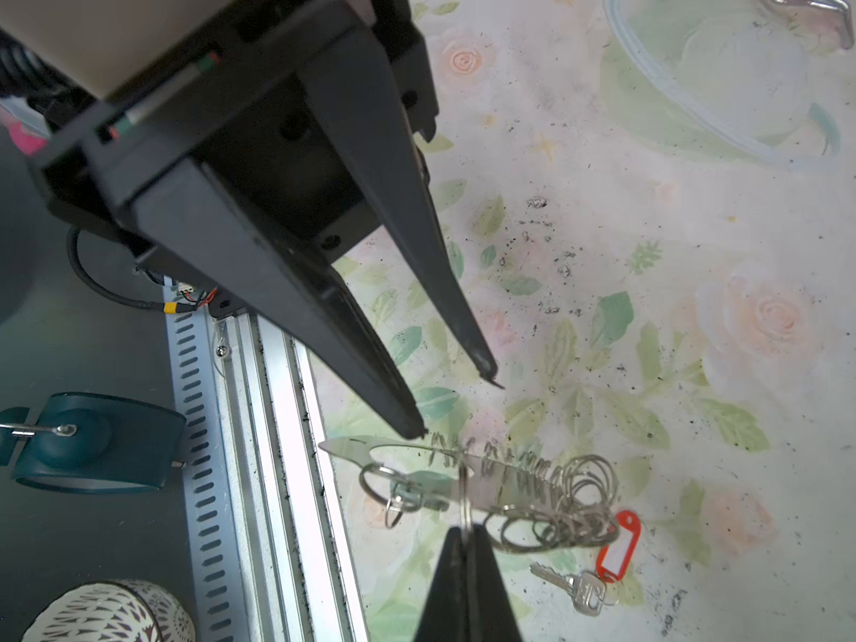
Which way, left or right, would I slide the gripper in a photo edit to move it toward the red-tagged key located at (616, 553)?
right
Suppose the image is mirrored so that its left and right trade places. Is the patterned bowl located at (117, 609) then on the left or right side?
right
